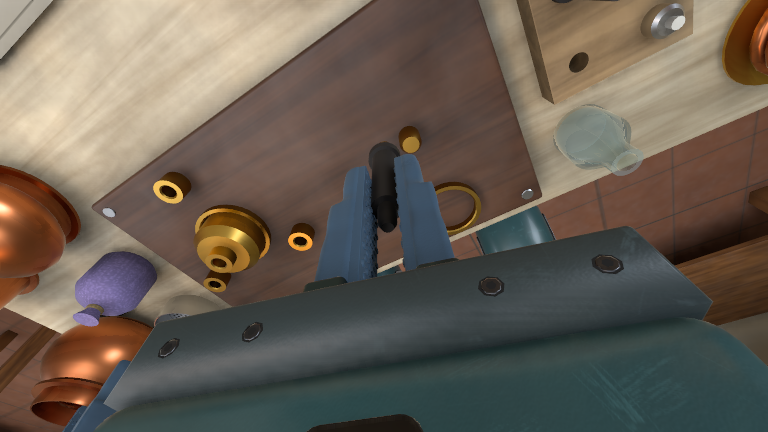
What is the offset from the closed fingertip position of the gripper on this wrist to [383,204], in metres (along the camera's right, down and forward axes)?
(-0.001, 0.014, -0.024)

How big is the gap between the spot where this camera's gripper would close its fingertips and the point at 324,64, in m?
0.101

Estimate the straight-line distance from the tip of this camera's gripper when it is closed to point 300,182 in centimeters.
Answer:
12.2

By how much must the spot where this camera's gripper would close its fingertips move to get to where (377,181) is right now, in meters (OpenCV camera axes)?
(-0.004, 0.003, -0.012)

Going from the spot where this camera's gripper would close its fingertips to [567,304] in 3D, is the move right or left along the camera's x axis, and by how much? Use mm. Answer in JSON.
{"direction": "right", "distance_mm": 30}

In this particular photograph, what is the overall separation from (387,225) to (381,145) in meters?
0.060

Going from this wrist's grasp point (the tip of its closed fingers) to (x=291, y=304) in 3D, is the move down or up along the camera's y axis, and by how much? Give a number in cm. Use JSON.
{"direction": "down", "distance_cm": 3.8}

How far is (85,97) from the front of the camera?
0.227 meters

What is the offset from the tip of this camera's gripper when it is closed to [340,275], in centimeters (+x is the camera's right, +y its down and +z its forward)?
(-1.3, 3.6, -6.2)

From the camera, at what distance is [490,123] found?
0.740ft

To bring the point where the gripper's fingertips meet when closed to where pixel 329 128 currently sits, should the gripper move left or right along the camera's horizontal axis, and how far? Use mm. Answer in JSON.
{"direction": "left", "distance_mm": 41}

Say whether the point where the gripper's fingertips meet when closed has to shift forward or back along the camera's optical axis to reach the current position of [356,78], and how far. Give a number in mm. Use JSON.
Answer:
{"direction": "forward", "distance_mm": 53}

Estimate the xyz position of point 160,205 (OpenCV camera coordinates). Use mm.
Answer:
(-191, -9, 261)

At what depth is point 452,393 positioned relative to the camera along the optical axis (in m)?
0.045

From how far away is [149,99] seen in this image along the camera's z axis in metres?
0.229

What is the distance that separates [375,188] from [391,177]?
0.034ft

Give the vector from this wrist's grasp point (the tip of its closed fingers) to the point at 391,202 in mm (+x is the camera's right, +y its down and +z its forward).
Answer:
(3, 13, -22)

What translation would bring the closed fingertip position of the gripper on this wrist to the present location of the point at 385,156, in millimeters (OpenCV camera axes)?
(0, -12, 6)

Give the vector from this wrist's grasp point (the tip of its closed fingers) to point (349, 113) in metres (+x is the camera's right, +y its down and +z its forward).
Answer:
(-0.025, -0.055, 0.067)
